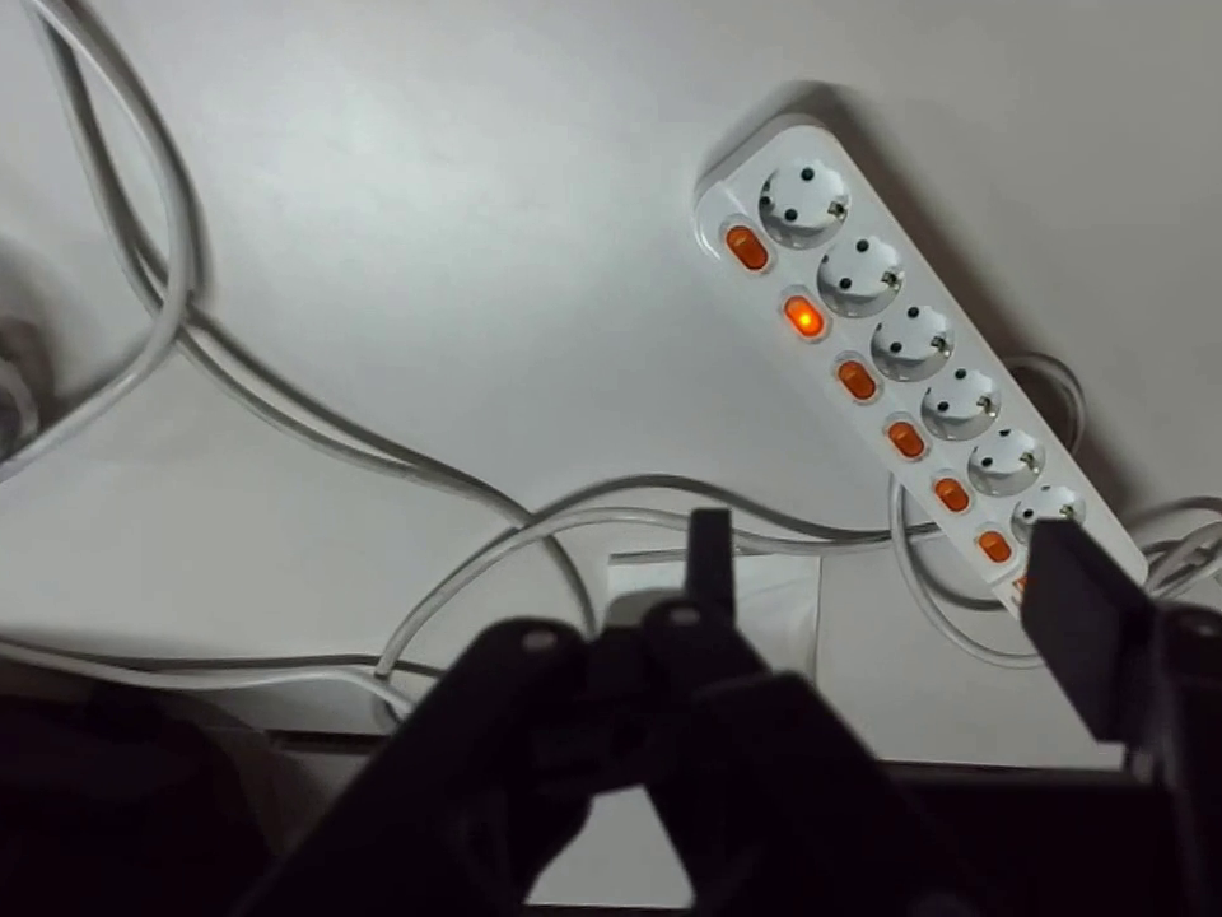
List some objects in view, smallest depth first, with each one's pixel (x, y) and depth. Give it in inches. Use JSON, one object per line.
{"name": "white power strip", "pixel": [815, 264], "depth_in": 16.3}
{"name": "white cable", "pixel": [204, 343], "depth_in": 17.9}
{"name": "white cable", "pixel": [1059, 377], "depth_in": 19.4}
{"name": "white cable", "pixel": [512, 541], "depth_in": 20.4}

